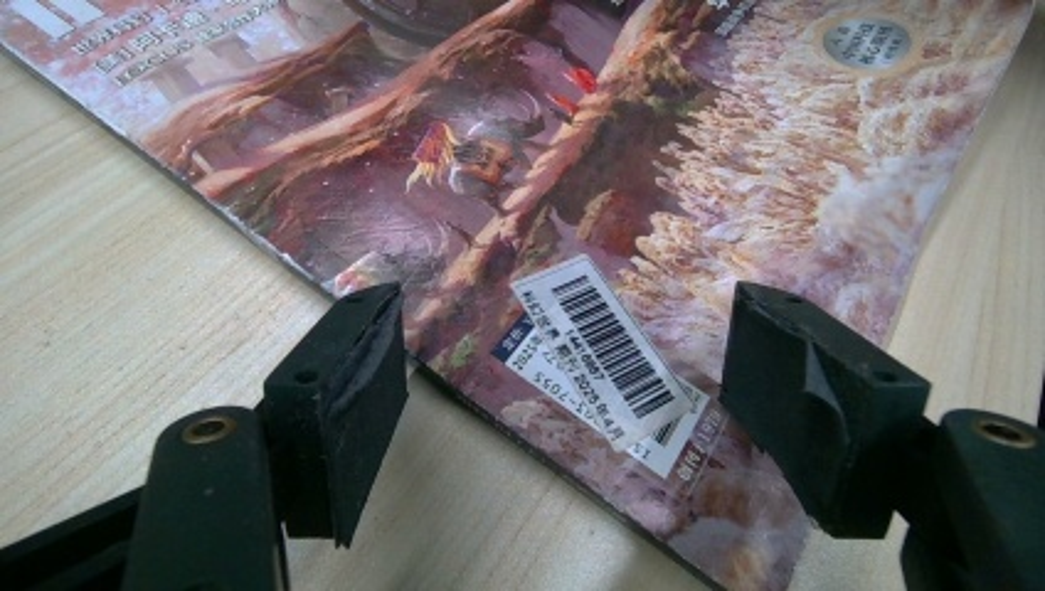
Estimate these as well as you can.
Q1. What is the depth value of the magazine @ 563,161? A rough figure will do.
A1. 0.13 m.

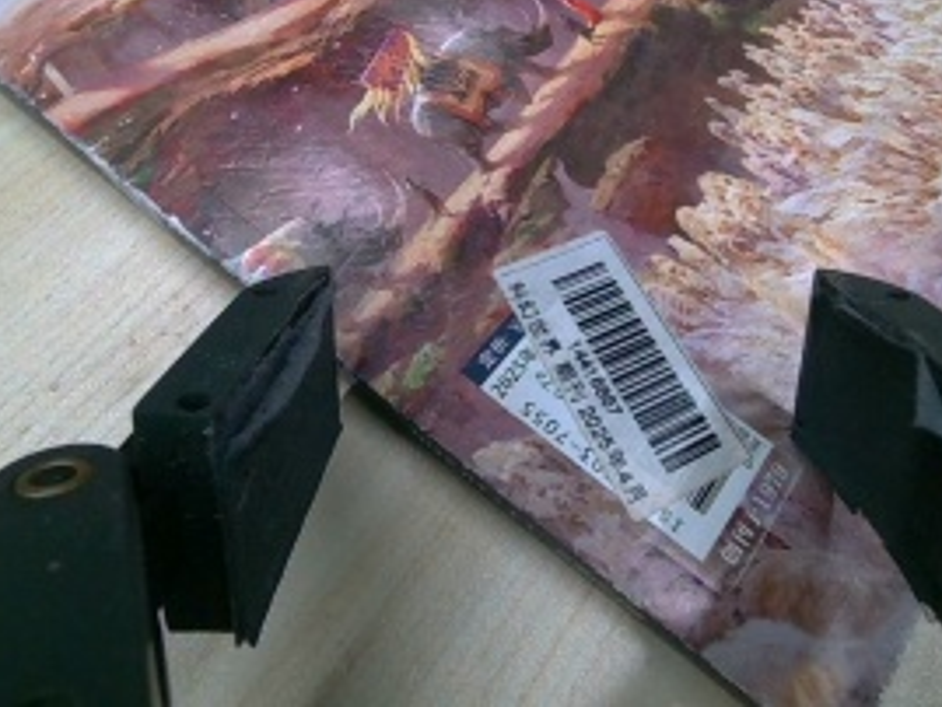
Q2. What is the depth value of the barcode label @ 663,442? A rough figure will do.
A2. 0.11 m.

